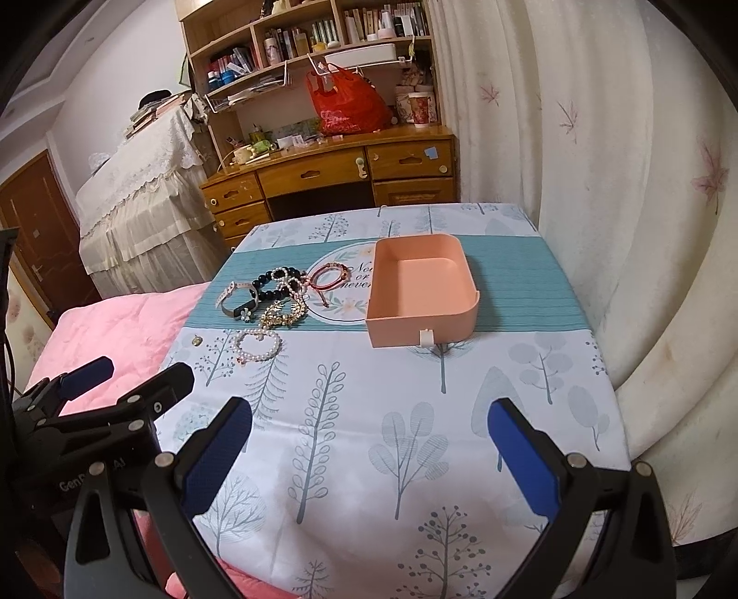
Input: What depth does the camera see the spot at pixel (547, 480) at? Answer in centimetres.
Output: approximately 6.0 centimetres
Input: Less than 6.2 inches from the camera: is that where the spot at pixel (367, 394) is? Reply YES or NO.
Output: NO
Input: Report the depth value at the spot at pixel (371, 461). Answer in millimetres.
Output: approximately 248 millimetres
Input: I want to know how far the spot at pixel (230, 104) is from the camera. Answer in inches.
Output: approximately 35.9 inches
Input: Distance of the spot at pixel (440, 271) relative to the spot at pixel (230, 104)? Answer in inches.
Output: approximately 50.7 inches
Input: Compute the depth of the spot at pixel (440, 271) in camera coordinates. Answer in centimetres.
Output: approximately 42.1 centimetres
